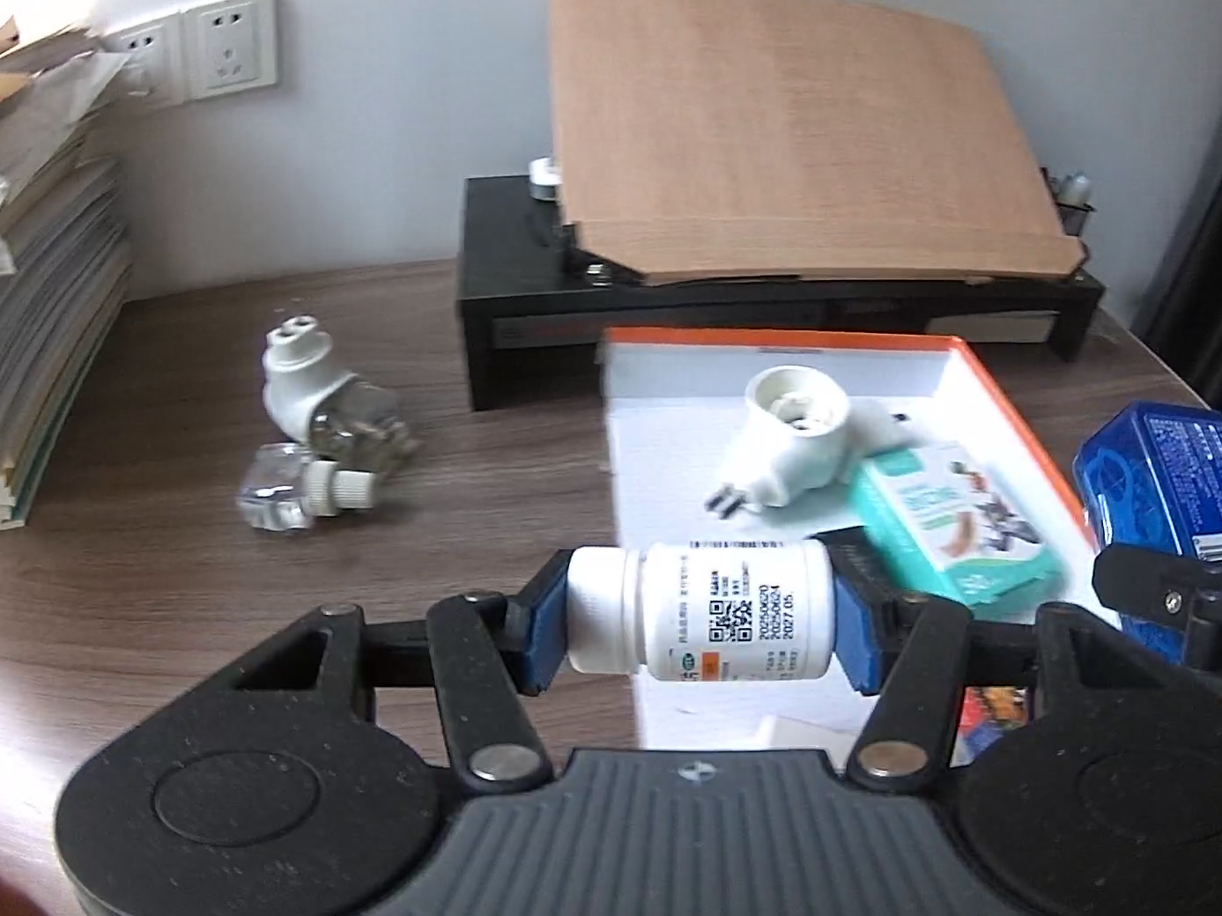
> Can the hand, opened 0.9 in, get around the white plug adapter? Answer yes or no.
No.
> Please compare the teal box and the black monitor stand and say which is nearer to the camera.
teal box
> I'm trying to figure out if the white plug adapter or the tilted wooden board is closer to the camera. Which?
white plug adapter
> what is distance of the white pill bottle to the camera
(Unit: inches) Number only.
4.8
